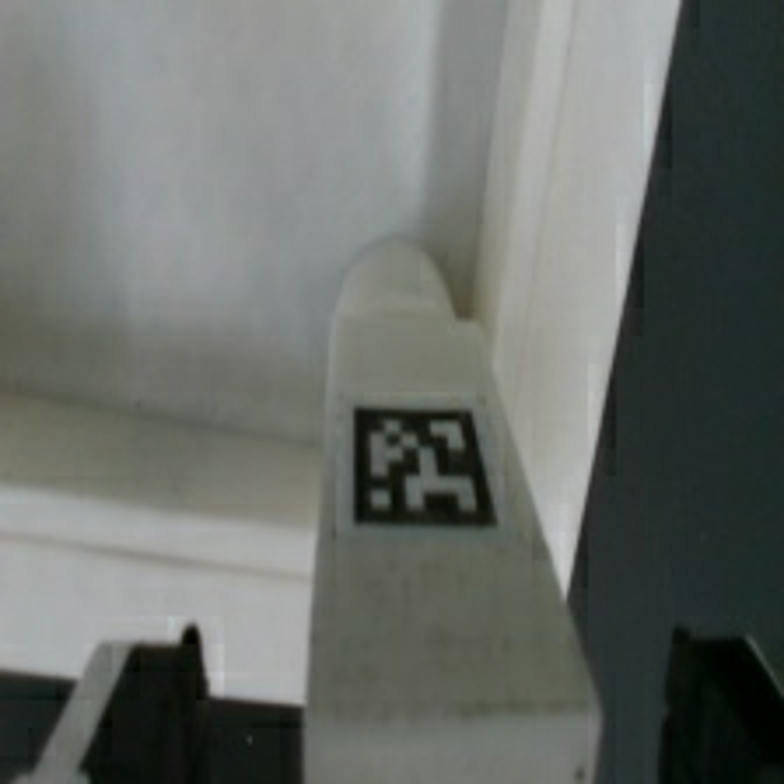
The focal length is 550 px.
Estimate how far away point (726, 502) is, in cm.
16.9
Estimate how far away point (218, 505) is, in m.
0.129
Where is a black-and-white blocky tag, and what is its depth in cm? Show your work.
Location: (411, 467)
Edge pixels: (355, 465), (481, 465)
Size in pixels = 481 - 355 = 126 px
Real size ≈ 2.0 cm
Depth = focal length × real size / size in pixels = 550 × 2.0 / 126 = 8.7 cm
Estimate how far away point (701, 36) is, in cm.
13.7
